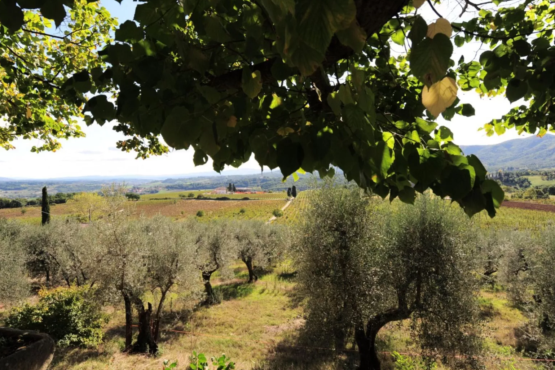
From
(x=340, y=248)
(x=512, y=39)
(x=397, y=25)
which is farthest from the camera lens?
(x=340, y=248)

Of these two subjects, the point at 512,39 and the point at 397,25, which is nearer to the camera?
the point at 397,25

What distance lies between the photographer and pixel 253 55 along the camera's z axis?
1312mm

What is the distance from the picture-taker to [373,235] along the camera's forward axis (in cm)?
1086

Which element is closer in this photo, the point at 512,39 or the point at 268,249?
the point at 512,39

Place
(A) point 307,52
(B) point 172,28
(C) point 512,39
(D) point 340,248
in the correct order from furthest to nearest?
1. (D) point 340,248
2. (C) point 512,39
3. (B) point 172,28
4. (A) point 307,52

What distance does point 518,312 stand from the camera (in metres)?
17.9

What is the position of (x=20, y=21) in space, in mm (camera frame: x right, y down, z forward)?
(-973, -617, 990)

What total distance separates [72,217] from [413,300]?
39.2m

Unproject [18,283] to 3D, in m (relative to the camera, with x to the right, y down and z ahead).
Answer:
(-15.47, 5.88, 15.59)

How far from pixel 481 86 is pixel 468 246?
1053cm

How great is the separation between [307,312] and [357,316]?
7.23 feet

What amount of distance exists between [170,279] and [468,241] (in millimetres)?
15273

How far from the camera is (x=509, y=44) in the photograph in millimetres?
2392

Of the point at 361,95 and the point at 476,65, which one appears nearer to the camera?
the point at 361,95

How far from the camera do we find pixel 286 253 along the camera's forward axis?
14.6 metres

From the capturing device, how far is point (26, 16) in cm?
427

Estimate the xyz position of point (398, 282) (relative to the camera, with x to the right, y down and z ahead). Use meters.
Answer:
(4.88, 3.93, 10.38)

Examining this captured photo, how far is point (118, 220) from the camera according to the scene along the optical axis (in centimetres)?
1361

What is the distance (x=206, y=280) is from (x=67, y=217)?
22.6 meters

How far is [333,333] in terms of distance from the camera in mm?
10724

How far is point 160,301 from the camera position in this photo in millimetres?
13896

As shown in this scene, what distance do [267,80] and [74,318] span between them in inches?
633
